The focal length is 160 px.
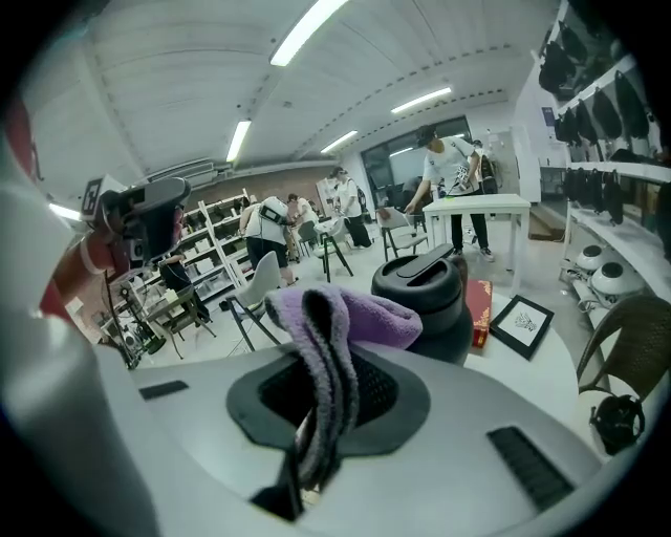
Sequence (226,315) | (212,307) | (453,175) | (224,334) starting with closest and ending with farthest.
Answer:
(453,175) < (224,334) < (226,315) < (212,307)

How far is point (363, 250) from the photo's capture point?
302.0 cm

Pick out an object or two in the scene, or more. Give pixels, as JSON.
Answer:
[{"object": "kettle", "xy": [429, 297]}, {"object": "cloth", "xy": [333, 330]}]

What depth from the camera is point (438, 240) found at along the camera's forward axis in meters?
2.318

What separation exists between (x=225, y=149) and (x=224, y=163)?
1.797 ft

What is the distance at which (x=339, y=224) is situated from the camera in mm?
2076

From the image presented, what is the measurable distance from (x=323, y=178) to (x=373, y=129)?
234.9 centimetres

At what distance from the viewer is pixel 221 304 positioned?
2.281 meters

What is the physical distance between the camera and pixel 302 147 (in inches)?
152.76

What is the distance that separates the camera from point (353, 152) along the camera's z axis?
487.0 centimetres

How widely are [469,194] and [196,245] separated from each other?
444.1 centimetres

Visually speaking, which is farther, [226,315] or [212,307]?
[212,307]

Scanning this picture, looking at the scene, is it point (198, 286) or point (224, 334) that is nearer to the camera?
point (224, 334)

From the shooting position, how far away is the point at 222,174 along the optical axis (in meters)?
3.062

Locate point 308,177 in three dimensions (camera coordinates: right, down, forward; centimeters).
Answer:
(-86.7, -286.1, 491.4)

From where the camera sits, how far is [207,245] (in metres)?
2.767

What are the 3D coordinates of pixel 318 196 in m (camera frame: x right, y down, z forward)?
(-0.563, -2.281, 5.204)

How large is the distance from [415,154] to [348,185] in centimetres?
306.2
